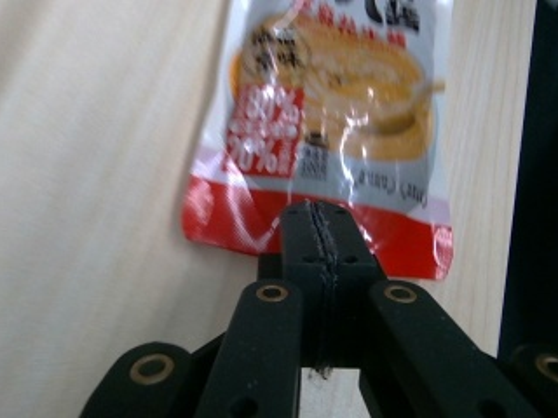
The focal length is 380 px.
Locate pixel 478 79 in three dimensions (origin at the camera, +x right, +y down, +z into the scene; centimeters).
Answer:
(8.8, -5.8, 16.7)

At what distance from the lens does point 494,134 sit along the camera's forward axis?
16.3 cm

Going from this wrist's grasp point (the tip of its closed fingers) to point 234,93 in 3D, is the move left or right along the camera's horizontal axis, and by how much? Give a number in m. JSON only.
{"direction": "left", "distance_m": 0.024}

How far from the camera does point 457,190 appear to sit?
0.153 metres

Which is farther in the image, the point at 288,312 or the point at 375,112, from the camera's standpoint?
the point at 375,112

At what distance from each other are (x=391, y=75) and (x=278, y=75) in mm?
42

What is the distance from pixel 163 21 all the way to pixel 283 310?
4.66 inches

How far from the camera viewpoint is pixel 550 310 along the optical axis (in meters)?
0.187

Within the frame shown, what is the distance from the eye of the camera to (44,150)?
0.117 m

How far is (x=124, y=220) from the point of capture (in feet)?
0.393

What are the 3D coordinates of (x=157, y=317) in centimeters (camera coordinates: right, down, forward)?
(-3.7, 3.4, 11.7)

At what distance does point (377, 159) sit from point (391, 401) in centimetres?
8.2

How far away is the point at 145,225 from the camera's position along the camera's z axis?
121 mm

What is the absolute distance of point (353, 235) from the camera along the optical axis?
0.273 feet

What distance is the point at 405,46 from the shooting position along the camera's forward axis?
0.461 feet

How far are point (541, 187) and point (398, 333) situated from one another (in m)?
0.232

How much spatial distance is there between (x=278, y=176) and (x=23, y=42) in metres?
0.094

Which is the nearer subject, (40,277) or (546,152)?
(40,277)

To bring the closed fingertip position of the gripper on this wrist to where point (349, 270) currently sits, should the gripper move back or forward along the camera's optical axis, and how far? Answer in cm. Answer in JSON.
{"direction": "back", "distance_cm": 4.1}

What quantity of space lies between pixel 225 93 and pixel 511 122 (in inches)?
5.02

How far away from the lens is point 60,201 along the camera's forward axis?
0.381 ft

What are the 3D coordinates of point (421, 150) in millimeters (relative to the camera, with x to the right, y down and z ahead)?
(50, -20, 132)

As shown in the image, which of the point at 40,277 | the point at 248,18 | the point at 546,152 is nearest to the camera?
the point at 40,277

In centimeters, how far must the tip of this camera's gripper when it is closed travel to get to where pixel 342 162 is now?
2.7

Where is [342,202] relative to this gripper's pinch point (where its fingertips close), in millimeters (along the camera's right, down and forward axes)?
(11, -10, 9)

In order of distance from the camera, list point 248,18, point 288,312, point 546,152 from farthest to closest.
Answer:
point 546,152 → point 248,18 → point 288,312

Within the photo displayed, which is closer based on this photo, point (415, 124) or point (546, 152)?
point (415, 124)
